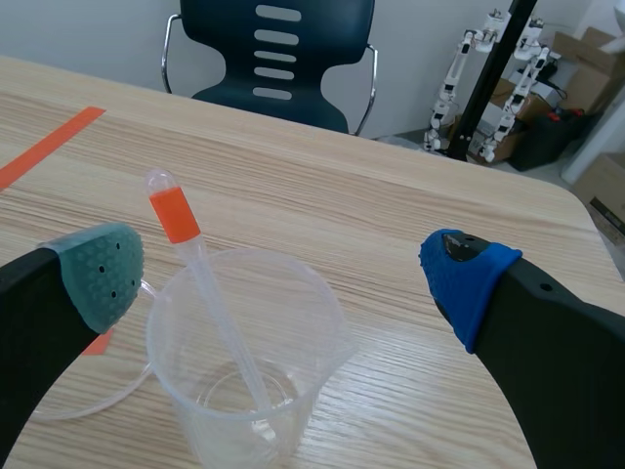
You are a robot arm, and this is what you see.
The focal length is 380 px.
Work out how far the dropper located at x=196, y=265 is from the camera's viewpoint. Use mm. The dropper located at x=196, y=265 sits about 158mm away.
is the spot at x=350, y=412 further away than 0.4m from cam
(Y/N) N
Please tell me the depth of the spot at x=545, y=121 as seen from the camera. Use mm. 1713mm or so.
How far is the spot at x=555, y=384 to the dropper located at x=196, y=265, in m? Close to 0.129m.
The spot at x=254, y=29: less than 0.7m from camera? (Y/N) N
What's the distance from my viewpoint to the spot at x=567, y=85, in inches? About 71.2in from the camera.
